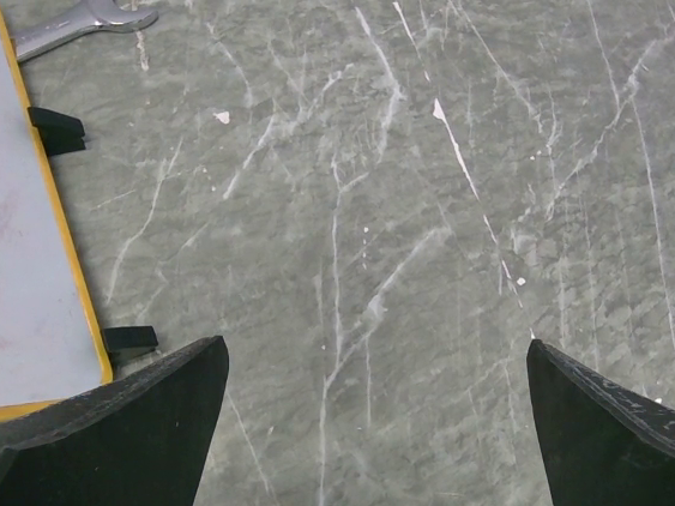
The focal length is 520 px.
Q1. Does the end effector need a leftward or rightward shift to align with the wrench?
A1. Left

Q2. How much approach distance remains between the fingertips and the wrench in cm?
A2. 29.3 cm

